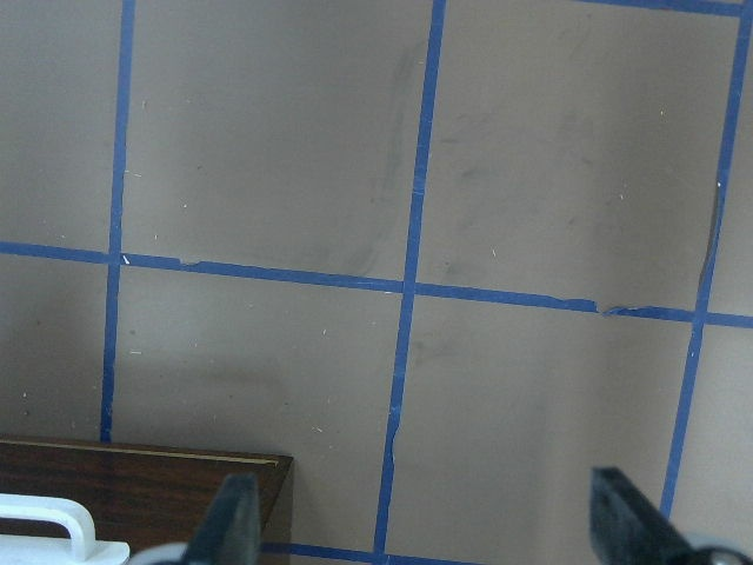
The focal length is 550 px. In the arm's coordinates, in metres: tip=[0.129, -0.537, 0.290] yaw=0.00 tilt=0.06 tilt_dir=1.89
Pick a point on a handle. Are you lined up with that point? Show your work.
Handle: pixel (66, 512)
Spot straight below the gripper: (403, 336)
Error right in the picture ≈ -0.188 m
Error up in the picture ≈ -0.069 m
Picture right, in the arm's axes = (cos(yaw), sin(yaw)) = (cos(0.00), sin(0.00)) = (1.000, 0.000)
Picture up, in the arm's axes = (-sin(yaw), cos(yaw)) = (0.000, 1.000)
Move = error right × picture right + error up × picture up = -0.188 × (1.000, 0.000) + (-0.069) × (0.000, 1.000) = (-0.188, -0.069) m
New position = tip + move = (0.129, -0.537) + (-0.188, -0.069) = (-0.059, -0.606) m
Length of the move = √((-0.188)² + (-0.069)²) = 0.200 m
Lined up (within 0.02 m)? 0.200 ≥ 0.02, so no
